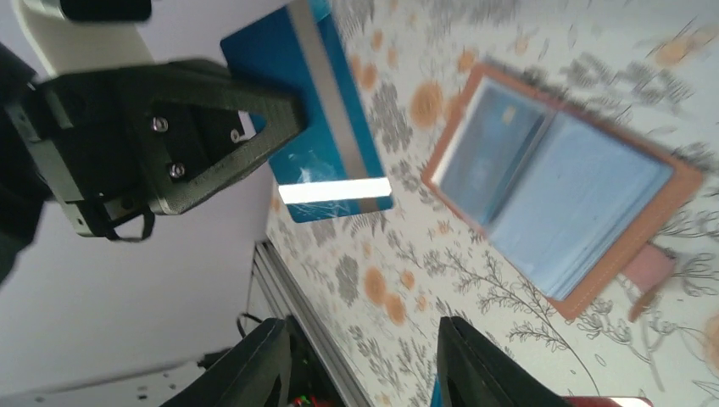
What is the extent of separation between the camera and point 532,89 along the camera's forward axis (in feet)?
0.789

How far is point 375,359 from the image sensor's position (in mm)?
398

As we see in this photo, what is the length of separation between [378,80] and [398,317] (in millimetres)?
247

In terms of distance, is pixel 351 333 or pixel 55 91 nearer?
pixel 55 91

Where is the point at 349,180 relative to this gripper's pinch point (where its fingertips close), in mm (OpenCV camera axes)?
(-7, -45, 51)

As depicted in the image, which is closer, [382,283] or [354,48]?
[382,283]

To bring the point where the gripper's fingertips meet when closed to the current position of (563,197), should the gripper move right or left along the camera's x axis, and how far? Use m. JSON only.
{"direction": "right", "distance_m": 0.117}

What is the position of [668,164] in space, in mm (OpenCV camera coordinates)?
(153, -21, 179)

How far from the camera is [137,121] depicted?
0.153 metres

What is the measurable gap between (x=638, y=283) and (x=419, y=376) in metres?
0.210

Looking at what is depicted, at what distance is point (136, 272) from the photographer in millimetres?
650

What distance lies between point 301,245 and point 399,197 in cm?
25.0

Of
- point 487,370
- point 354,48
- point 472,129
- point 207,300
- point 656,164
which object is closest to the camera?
point 487,370

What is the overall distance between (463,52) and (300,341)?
0.441m

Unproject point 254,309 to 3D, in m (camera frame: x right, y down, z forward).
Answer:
(-0.220, 0.211, 0.750)

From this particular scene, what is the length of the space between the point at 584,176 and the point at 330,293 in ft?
1.158

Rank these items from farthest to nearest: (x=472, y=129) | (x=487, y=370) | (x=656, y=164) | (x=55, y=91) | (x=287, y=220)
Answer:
(x=287, y=220), (x=472, y=129), (x=656, y=164), (x=55, y=91), (x=487, y=370)

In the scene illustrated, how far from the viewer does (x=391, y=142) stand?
37.0 centimetres

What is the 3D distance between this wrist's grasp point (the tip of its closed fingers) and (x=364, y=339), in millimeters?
341

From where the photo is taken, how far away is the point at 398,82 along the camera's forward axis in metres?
0.359

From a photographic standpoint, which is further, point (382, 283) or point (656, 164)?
point (382, 283)

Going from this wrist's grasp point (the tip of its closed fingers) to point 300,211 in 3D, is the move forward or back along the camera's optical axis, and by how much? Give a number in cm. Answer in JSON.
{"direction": "forward", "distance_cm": 6.8}

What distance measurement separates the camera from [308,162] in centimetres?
15.1

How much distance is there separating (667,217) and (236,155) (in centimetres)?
20.7

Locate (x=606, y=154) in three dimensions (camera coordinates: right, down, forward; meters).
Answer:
(0.132, -0.028, 0.195)

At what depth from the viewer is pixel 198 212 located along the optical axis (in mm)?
661

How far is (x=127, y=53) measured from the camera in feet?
0.555
